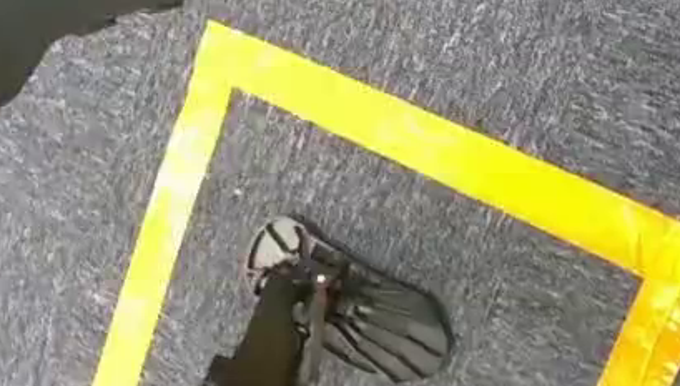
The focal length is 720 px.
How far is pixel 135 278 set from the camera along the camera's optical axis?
929 millimetres

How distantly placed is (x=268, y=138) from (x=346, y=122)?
10.1 centimetres

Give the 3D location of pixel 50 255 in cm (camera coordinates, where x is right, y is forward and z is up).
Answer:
(-36.0, 100.0, -7.5)

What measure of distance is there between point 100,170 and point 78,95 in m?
0.099

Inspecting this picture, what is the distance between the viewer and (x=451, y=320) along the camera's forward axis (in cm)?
71.2

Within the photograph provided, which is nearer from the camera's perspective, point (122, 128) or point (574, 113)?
point (574, 113)

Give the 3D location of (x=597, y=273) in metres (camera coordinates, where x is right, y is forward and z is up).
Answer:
(0.235, 0.631, -0.075)

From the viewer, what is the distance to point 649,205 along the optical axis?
60.1cm

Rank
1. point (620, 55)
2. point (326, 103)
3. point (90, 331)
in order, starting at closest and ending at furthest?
1. point (620, 55)
2. point (326, 103)
3. point (90, 331)

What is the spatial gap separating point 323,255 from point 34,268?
45.1cm

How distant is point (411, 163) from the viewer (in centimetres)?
71.7

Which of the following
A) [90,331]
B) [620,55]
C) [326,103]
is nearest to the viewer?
[620,55]

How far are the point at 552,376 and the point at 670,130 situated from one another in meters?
0.257

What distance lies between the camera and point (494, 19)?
0.658m

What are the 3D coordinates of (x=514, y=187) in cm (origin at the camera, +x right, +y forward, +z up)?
(16.6, 66.4, 0.5)

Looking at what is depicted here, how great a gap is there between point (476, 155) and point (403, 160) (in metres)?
0.079

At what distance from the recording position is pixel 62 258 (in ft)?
3.249

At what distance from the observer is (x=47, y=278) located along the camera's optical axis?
3.305 feet

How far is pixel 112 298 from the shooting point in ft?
3.124

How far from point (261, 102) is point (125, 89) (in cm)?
20.1

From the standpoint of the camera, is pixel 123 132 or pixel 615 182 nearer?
pixel 615 182

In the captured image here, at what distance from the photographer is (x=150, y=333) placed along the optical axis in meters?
0.925

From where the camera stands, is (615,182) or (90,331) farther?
(90,331)
